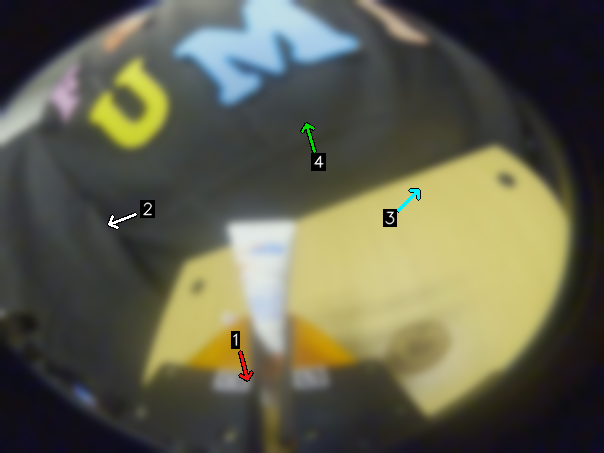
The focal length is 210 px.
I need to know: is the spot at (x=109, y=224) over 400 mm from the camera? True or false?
true

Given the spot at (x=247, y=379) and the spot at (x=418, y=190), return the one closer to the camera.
spot at (x=247, y=379)

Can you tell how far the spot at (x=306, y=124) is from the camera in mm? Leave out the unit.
409

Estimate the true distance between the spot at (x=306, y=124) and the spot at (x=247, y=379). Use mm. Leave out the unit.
477

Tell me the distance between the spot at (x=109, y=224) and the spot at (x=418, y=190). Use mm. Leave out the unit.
1081

